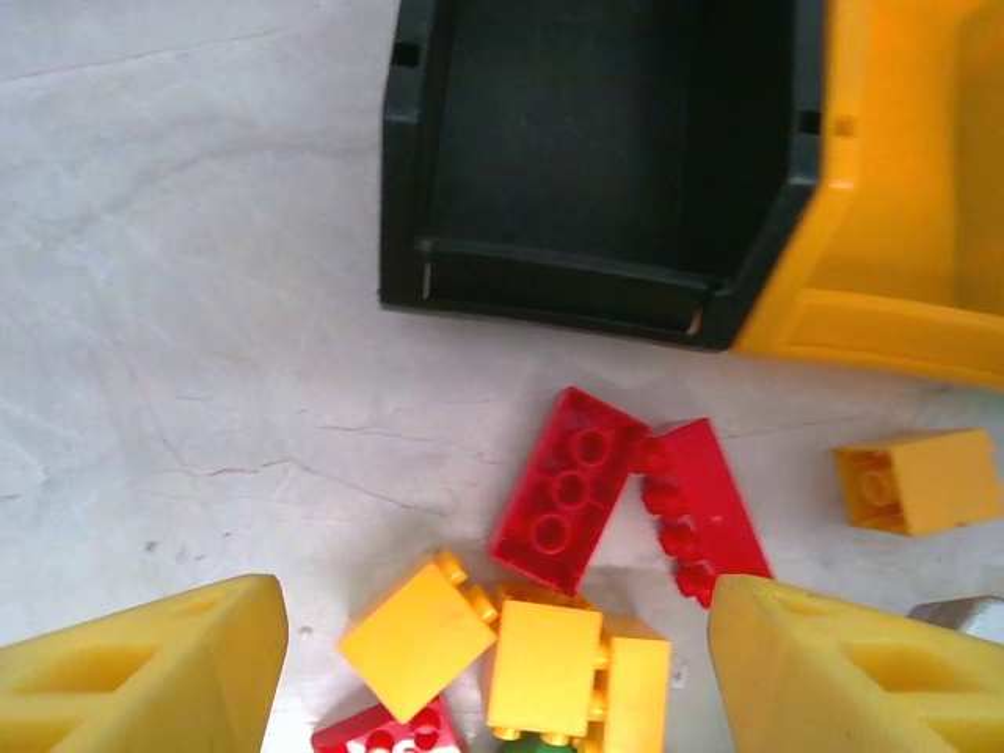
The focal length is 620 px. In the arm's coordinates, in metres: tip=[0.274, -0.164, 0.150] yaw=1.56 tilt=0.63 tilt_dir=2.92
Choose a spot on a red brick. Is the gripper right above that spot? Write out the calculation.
Red brick: at (568, 487)
Spot straight below the gripper: (442, 533)
Gap right in the image ≈ 0.042 m
Gap up in the image ≈ 0.016 m
Image right, in the arm's axes = (cos(yaw), sin(yaw)) = (cos(1.56), sin(1.56)) = (0.011, 1.000)
Image up, in the arm's axes = (-sin(yaw), cos(yaw)) = (-1.000, 0.011)
Move = gap right × image right + gap up × image up = 0.042 × (0.011, 1.000) + 0.016 × (-1.000, 0.011) = (-0.016, 0.042) m
Goal = tip + move = (0.274, -0.164) + (-0.016, 0.042) = (0.258, -0.122) m
Length of the move = √((-0.016)² + 0.042²) = 0.045 m
Lined up (within 0.02 m)? 0.045 ≥ 0.02, so no
